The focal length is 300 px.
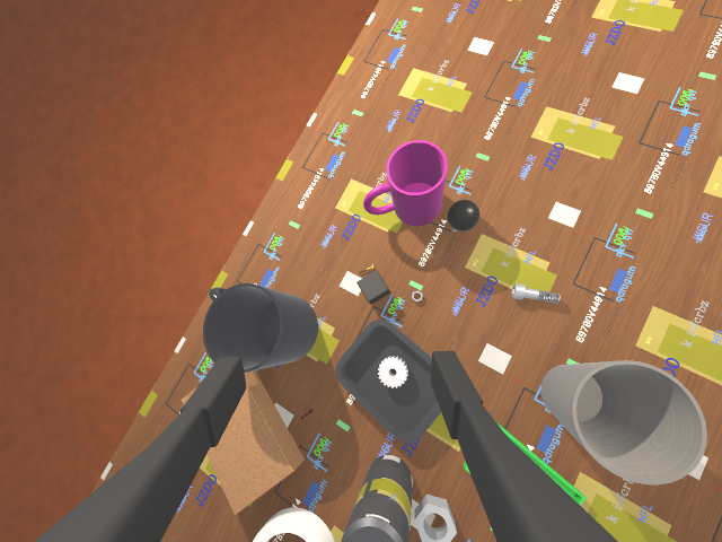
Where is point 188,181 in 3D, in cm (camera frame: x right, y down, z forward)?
(-72.7, -37.9, 126.6)

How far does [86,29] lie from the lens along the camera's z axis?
160.5cm

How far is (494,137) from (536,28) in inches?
7.11

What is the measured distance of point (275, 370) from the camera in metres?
0.408

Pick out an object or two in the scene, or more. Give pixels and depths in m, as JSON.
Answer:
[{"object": "cup", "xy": [628, 418], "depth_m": 0.288}, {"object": "cube", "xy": [373, 287], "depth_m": 0.373}, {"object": "gear", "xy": [393, 377], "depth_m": 0.355}, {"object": "tray", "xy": [380, 399], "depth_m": 0.371}, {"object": "ball", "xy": [463, 215], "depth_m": 0.361}, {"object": "can", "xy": [382, 504], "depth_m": 0.254}]

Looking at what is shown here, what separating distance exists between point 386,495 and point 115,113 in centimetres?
192.4

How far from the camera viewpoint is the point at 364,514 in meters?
0.241

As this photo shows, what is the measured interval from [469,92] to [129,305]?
54.66 inches

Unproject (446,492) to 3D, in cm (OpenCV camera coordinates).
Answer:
(9.7, 25.2, 34.1)

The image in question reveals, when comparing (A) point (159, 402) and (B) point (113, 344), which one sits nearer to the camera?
(A) point (159, 402)

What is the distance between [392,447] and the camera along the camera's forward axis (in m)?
0.361

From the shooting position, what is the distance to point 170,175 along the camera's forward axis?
129.2 cm

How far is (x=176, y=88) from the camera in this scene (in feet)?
4.554

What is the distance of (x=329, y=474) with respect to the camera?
368 mm

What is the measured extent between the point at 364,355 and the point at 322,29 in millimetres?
1468

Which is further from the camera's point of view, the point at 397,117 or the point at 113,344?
the point at 113,344

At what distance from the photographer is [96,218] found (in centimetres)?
132.6

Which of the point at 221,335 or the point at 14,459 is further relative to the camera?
the point at 14,459
